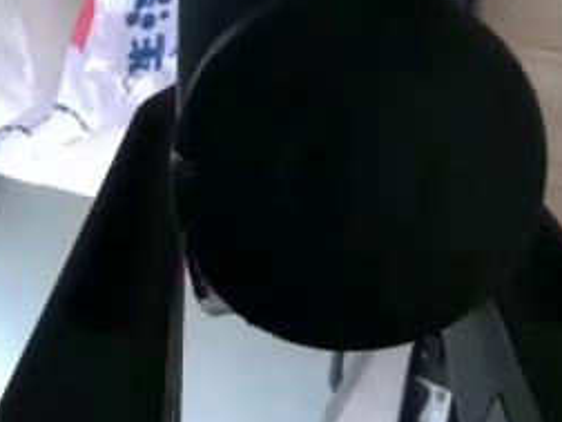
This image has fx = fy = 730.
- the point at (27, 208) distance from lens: 1934 millimeters
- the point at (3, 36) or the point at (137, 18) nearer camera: The point at (137, 18)
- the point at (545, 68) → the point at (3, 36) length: 365 millimeters
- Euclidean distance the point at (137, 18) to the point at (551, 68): 192 millimeters
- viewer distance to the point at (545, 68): 320 millimeters
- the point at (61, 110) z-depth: 354 millimeters
